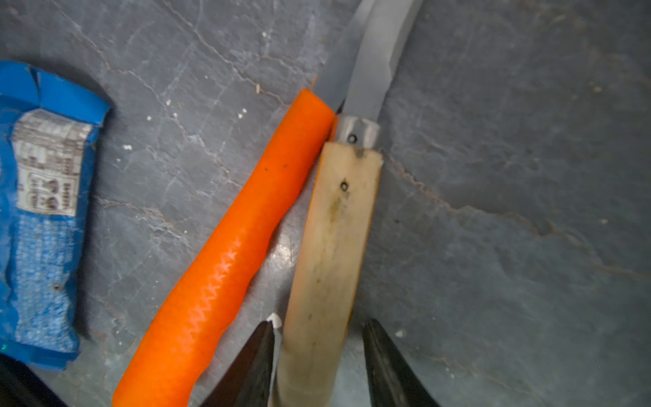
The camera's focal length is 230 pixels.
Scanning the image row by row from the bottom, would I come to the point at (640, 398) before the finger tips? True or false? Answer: True.
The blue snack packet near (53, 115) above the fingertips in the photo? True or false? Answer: True.
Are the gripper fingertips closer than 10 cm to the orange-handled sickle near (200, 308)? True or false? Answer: True
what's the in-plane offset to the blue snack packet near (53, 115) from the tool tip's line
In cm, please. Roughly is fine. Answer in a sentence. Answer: Aiming the tool tip at the blue snack packet near (53, 115) without moving forward requires 11 cm to the left and 8 cm up.
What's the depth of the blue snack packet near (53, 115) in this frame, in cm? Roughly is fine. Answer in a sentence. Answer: As far as I can tell, the blue snack packet near (53, 115) is 9 cm from the camera.
